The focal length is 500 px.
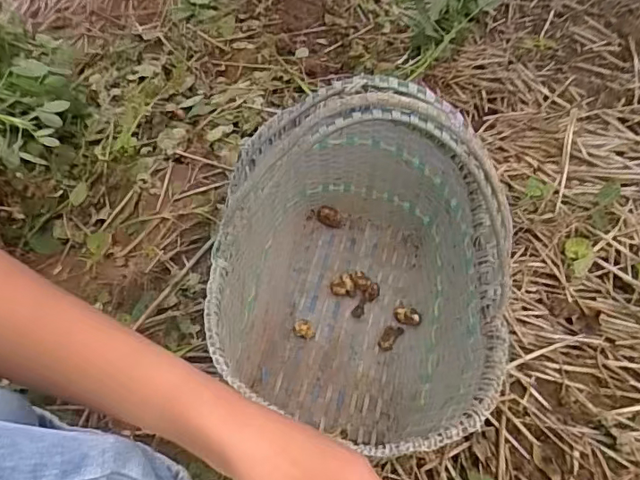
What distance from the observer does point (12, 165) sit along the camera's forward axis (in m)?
0.633

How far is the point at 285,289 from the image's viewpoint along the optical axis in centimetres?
58.8

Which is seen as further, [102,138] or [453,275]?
[102,138]

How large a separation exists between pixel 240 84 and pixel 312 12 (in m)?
0.208

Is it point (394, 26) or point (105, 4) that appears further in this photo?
point (105, 4)

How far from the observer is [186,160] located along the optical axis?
74.8 cm

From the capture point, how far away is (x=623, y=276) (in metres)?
0.603

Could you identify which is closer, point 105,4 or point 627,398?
point 627,398

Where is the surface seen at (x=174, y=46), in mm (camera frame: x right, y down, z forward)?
(-268, -356, 919)

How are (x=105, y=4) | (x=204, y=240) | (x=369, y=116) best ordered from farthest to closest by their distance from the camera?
(x=105, y=4) > (x=204, y=240) > (x=369, y=116)

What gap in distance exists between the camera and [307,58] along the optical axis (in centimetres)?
86.9

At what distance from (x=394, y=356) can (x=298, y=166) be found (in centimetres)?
24.5

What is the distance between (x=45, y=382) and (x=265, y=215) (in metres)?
0.333

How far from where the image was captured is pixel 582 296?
61.1cm

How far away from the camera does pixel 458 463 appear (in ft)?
1.733

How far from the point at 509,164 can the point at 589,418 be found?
0.339 metres

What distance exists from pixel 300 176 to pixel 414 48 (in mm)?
404

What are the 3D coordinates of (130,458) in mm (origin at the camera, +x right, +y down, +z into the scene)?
(-96, 111, 253)

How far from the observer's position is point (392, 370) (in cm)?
54.9

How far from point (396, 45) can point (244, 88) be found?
28.2cm

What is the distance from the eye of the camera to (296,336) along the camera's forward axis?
0.558 m

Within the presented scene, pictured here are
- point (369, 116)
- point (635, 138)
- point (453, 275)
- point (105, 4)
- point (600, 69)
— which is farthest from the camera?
point (105, 4)

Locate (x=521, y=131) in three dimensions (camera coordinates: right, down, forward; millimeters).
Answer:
(291, -156, 720)
